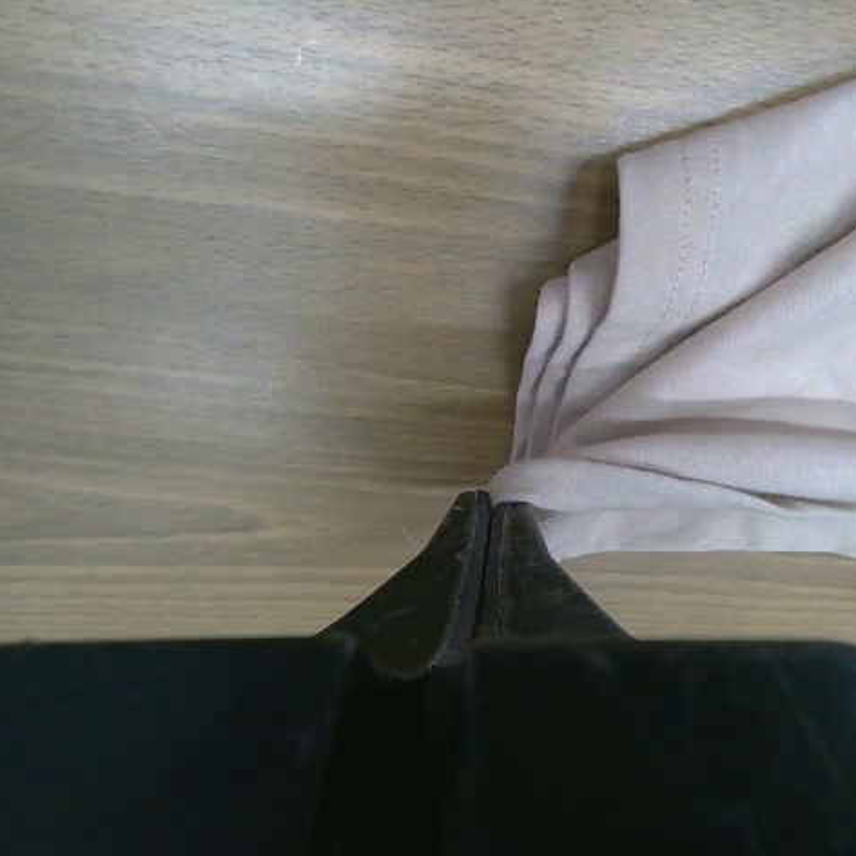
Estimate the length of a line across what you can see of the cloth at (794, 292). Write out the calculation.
Physical span ≈ 12.6 cm
Opposite edges: (794, 102), (794, 550)
Span in the image = 550 − 102 = 448 px
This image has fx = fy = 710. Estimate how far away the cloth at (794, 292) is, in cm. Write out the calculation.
Depth = focal length × physical span / span in the image = 710 × 12.6 / 448 = 20.0 cm
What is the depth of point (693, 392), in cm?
18.6
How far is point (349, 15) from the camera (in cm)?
14.9
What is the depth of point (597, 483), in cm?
18.3
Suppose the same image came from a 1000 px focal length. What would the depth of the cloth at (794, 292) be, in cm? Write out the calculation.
Depth = focal length × physical span / span in the image = 1000 × 12.6 / 448 = 28.1 cm
